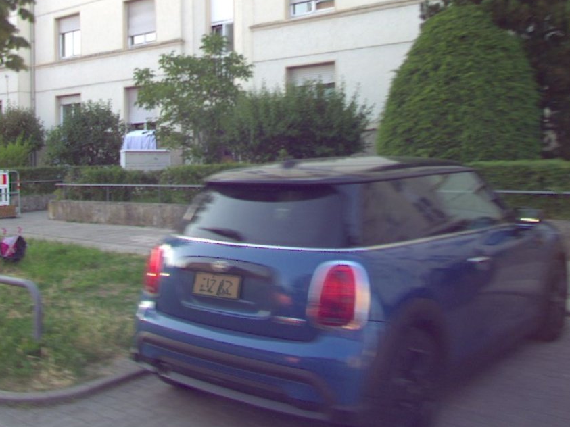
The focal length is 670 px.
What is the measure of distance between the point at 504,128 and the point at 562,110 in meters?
1.52

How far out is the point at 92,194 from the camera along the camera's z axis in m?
14.7

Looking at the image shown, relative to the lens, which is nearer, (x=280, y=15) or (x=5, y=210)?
(x=5, y=210)

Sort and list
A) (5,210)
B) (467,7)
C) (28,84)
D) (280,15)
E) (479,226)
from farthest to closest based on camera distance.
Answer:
(28,84)
(280,15)
(5,210)
(467,7)
(479,226)

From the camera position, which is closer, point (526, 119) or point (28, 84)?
point (526, 119)

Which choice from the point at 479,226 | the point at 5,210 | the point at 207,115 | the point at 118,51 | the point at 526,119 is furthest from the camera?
the point at 118,51

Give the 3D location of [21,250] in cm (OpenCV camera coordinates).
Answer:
(-344, 49, 853)

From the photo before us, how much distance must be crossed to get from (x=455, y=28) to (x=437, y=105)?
1.31 metres

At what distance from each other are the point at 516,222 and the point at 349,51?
45.9ft

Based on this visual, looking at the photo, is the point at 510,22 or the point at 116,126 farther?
the point at 116,126

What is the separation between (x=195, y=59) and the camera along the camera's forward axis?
57.2 feet

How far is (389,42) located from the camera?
684 inches

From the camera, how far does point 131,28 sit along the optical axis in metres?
23.1

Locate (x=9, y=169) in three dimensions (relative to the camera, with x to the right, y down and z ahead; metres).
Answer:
(-7.00, -1.07, 16.44)

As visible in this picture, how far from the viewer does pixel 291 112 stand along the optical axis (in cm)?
1392

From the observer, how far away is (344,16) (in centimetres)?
1802

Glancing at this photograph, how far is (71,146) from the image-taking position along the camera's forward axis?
20.3 meters

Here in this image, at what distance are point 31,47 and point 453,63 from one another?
6.46 m

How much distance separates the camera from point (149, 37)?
24.4m

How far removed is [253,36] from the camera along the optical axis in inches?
778

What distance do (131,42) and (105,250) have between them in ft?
50.1

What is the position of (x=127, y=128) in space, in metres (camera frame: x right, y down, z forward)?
(-4.91, -2.58, 20.46)

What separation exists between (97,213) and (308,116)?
4795 millimetres
